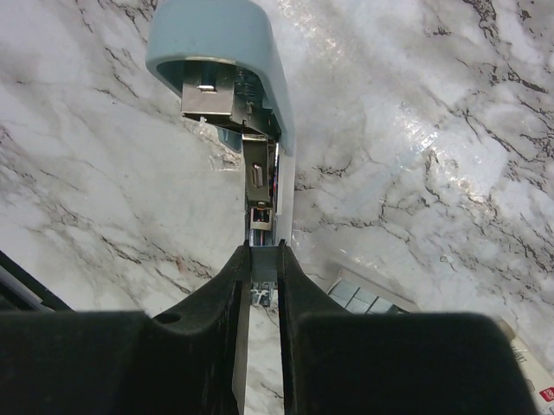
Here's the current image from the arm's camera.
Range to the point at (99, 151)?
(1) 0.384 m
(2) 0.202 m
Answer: (2)
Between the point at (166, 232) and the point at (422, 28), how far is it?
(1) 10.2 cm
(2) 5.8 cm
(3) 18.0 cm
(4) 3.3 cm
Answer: (3)
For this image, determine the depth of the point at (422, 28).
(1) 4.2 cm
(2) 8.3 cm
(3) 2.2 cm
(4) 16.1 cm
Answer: (4)
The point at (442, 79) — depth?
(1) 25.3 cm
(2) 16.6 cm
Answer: (2)
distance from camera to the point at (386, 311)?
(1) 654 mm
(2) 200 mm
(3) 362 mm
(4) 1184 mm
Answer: (2)
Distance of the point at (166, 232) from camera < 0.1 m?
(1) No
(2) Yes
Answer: (1)
